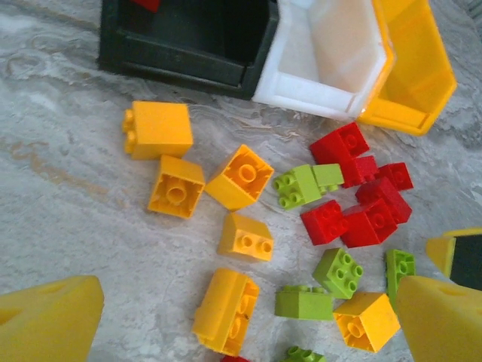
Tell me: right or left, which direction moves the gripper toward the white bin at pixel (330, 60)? right
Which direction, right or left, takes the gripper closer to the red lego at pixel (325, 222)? right
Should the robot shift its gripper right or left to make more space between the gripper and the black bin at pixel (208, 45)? right
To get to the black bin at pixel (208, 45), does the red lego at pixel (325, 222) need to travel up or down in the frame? up
